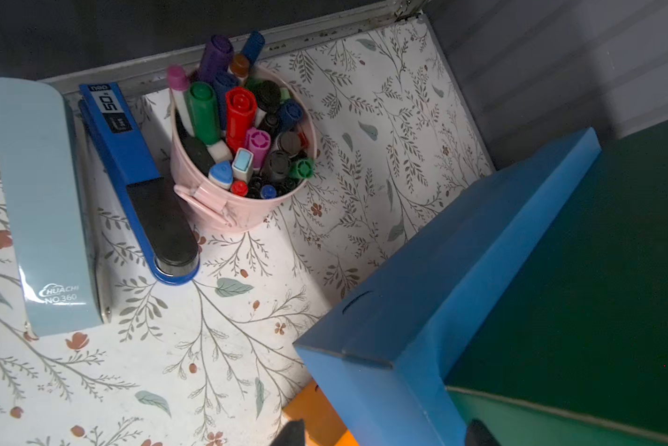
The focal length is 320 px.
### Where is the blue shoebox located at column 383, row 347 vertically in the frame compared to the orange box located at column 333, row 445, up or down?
up

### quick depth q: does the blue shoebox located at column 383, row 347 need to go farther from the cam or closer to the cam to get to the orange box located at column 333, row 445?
farther

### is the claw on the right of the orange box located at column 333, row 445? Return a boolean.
true

